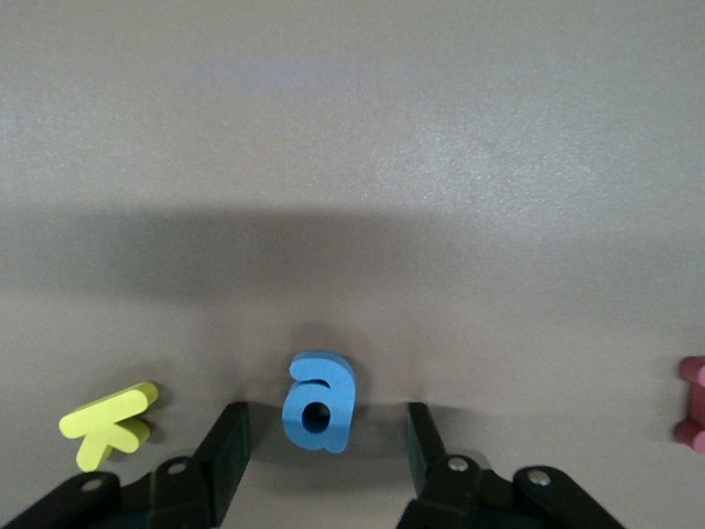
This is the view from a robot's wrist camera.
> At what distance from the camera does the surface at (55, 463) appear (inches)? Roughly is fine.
~6 in.
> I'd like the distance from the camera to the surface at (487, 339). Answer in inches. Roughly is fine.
~6 in.
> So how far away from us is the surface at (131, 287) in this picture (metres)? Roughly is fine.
~0.15 m.
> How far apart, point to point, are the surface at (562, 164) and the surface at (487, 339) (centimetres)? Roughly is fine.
~6 cm.
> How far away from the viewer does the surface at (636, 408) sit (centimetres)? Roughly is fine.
~15 cm.
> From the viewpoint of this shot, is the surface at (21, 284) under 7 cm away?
No.
